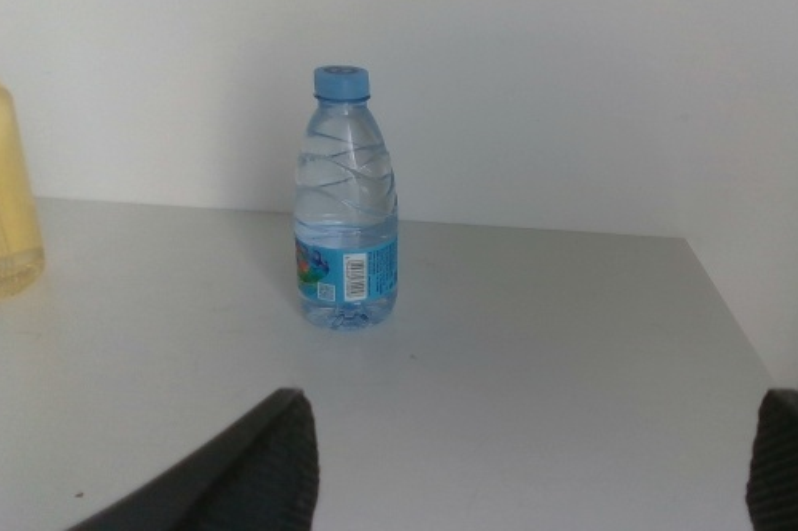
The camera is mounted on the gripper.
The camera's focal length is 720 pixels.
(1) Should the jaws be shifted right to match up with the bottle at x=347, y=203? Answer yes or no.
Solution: no
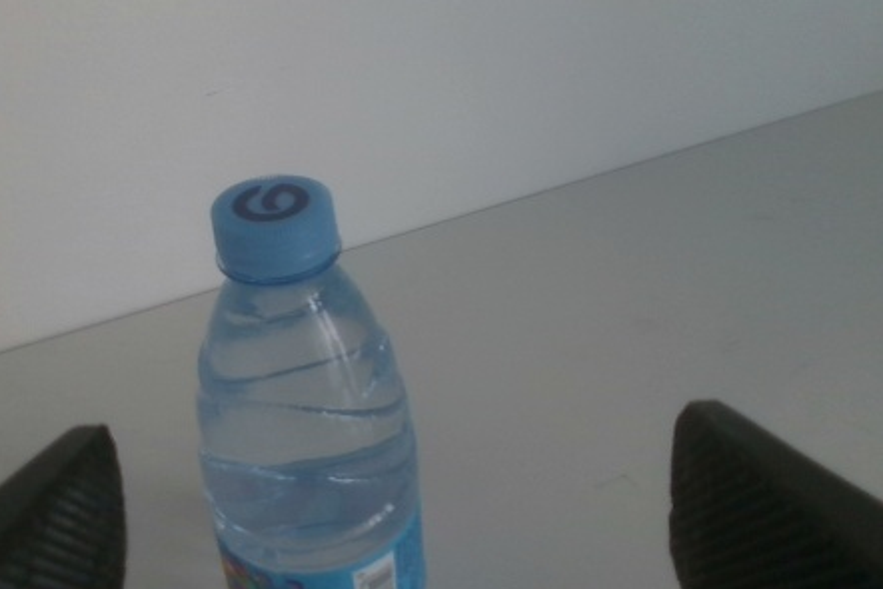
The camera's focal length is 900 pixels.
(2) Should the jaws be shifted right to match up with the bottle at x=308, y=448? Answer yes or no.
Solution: no
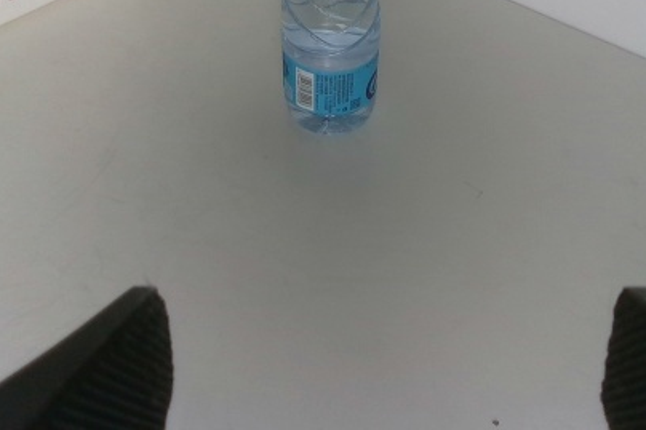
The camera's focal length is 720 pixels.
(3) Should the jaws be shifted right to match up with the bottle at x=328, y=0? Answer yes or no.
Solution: no
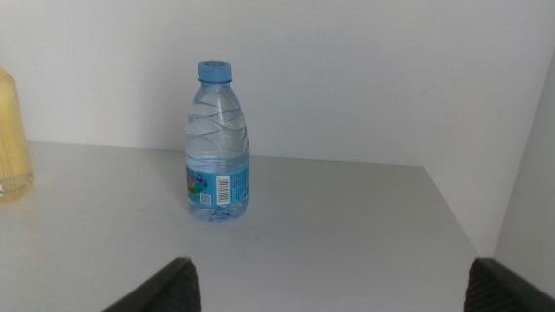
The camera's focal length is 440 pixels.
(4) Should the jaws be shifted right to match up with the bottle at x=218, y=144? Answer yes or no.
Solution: no
